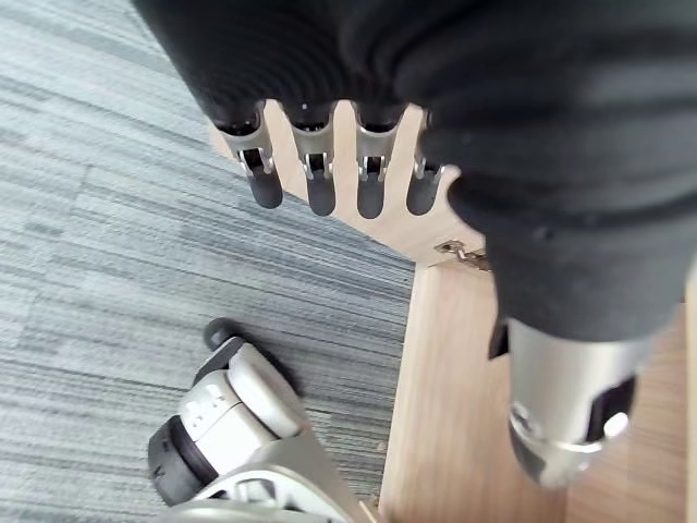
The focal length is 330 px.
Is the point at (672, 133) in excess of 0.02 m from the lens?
yes
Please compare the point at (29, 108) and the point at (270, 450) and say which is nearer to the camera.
the point at (270, 450)
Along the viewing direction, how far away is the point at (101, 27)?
0.560 m
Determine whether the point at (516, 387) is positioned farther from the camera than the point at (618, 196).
yes
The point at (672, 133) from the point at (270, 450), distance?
0.252 m
